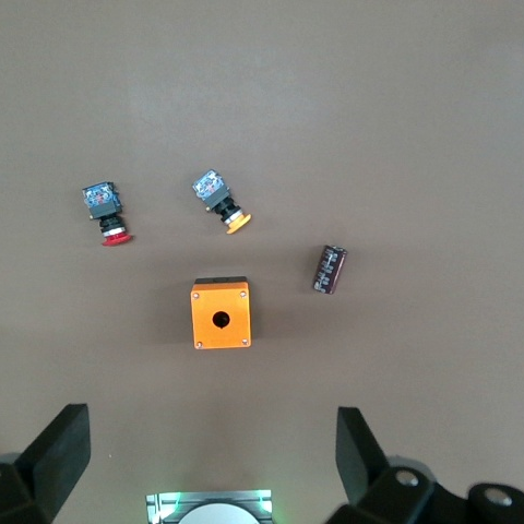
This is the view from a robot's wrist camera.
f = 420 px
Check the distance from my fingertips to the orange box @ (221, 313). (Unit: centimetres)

The fingertips are 37.6 cm from the orange box @ (221, 313).

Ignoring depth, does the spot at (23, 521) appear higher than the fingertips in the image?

No.

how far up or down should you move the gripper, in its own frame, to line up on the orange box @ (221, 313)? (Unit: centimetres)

In the tool frame, the vertical correction needed to align with the orange box @ (221, 313) is 4.7 cm down.

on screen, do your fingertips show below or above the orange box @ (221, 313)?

The fingertips appear below the orange box @ (221, 313) in the photo.

